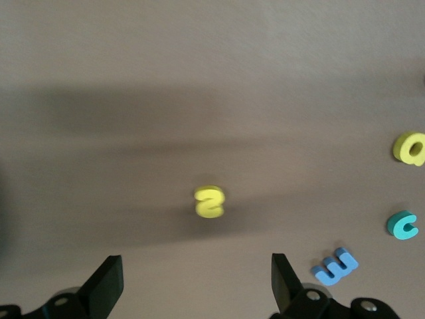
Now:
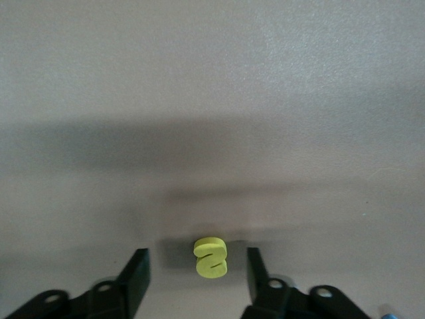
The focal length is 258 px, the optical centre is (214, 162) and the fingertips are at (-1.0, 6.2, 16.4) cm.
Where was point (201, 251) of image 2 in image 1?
[200, 196]
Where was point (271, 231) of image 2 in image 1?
[259, 182]
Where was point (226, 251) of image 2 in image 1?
[223, 196]
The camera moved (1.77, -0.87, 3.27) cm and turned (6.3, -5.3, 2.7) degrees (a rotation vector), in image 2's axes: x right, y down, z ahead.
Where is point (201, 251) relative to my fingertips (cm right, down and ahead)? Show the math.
Same point in image 1: (200, 196)
Lens distortion: small
With the camera's turn undone = (200, 196) rotated by (-6.3, 5.3, -2.7) degrees = (226, 225)
Shift in y = 225 - 251 = -26 px
Pixels from centre = 225 - 162 = 63 px
Depth = (focal length × move down - pixels from centre × move ahead) / shift = (258 × (-0.87) - 63 × 3.27) / (-26) = (-224.46 - 206.01) / (-26) = -430.47 / (-26) = 16.6 cm
Right of the camera = (x - centre x) × depth / focal length = (201 - 214) × 16.6 / 258 = -0.8 cm
Down from the camera = (y - centre y) × depth / focal length = (251 - 162) × 16.6 / 258 = 5.7 cm
From the fingertips = (right, down, depth) - fingertips = (-0.8, 5.7, 16.6) - (-1.0, 6.2, 16.4) = (0.2, -0.5, 0.2) cm
Between the fingers? yes
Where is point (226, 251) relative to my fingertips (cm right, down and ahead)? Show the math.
Same point in image 1: (223, 196)
Lens distortion: small
With the camera's turn undone = (223, 196) rotated by (-6.3, 5.3, -2.7) degrees = (250, 225)
Shift in y = 225 - 251 = -26 px
Pixels from centre = 225 - 162 = 63 px
Depth = (focal length × move down - pixels from centre × move ahead) / shift = (258 × (-0.87) - 63 × 3.27) / (-26) = (-224.46 - 206.01) / (-26) = -430.47 / (-26) = 16.6 cm
Right of the camera = (x - centre x) × depth / focal length = (226 - 214) × 16.6 / 258 = 0.8 cm
Down from the camera = (y - centre y) × depth / focal length = (251 - 162) × 16.6 / 258 = 5.7 cm
From the fingertips = (right, down, depth) - fingertips = (0.8, 5.7, 16.6) - (-1.0, 6.2, 16.4) = (1.8, -0.5, 0.2) cm
Between the fingers? yes
